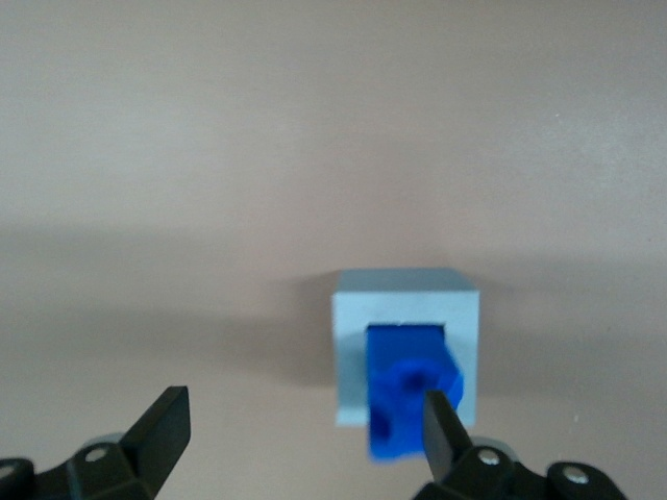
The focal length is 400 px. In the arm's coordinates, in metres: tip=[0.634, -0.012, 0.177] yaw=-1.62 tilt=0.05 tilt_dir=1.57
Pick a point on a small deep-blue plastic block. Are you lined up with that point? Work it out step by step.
Small deep-blue plastic block: pixel (411, 361)
Going straight down, the gripper lands at: (332, 312)
Gap right in the image ≈ 0.046 m
Gap up in the image ≈ -0.016 m
Image right, in the arm's axes = (cos(yaw), sin(yaw)) = (cos(-1.62), sin(-1.62)) = (-0.049, -0.999)
Image up, in the arm's axes = (-sin(yaw), cos(yaw)) = (0.999, -0.049)
Move = gap right * image right + gap up * image up = 0.046 * (-0.049, -0.999) + (-0.016) * (0.999, -0.049) = (-0.018, -0.045) m
Goal = tip + move = (0.634, -0.012) + (-0.018, -0.045) = (0.616, -0.057) m
Length of the move = sqrt((-0.018)^2 + (-0.045)^2) = 0.048 m
Lined up (within 0.02 m)? 0.048 >= 0.02, so no
